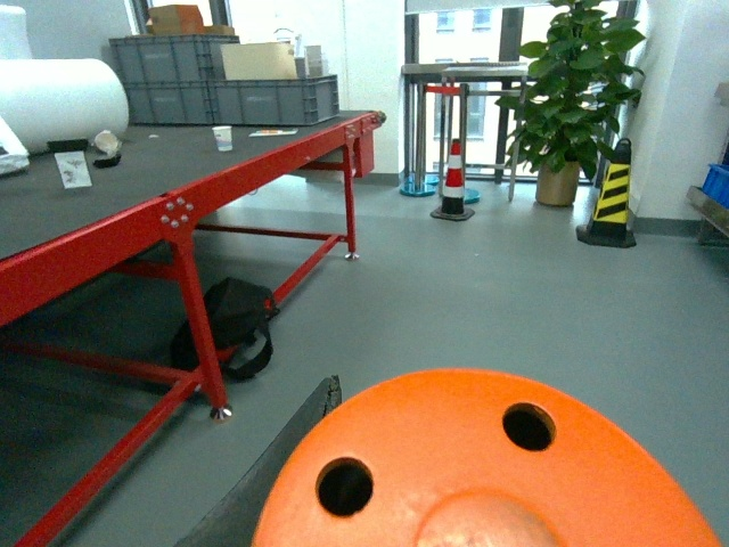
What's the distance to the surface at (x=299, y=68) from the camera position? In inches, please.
87.2 in
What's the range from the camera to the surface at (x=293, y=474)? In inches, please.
3.0 in
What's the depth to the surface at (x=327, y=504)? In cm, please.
7.8 cm
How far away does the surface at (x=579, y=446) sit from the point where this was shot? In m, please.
0.078 m
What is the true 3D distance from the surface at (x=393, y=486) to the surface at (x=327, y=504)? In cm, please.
1.4 cm
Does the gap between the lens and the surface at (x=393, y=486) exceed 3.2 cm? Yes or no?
Yes
